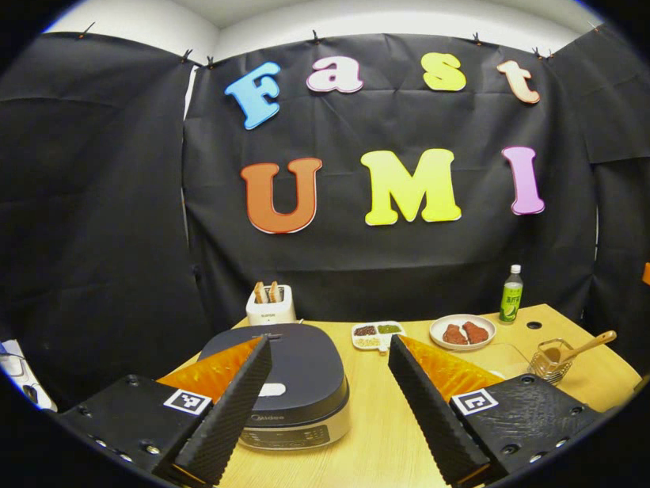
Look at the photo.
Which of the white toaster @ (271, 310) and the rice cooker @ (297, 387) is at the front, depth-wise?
the rice cooker

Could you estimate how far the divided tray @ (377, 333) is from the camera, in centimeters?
68.2 cm

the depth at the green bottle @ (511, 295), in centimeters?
56.7 cm

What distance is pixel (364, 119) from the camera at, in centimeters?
81.4 cm

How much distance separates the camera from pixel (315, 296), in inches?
35.9 in

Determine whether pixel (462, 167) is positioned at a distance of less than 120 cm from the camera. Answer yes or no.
yes

